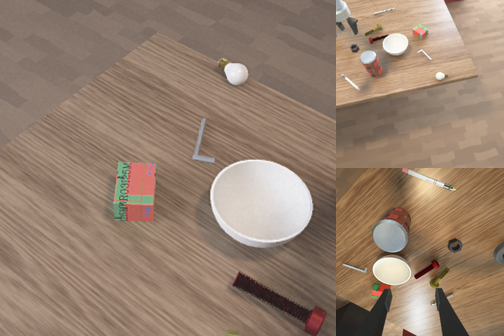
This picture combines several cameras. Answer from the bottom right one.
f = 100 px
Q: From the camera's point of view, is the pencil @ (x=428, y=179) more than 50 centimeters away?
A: nope
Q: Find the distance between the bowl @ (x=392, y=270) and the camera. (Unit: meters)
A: I'd estimate 0.384 meters.
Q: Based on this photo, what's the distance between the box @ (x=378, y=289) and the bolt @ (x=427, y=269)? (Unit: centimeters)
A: Around 21.5 centimeters.
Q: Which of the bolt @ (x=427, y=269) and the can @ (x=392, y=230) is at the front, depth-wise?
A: It looks like the can is nearer.
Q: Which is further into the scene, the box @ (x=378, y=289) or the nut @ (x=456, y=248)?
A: The box, by depth.
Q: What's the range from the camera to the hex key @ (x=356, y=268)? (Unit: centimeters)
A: Estimated at 37.7 centimeters.
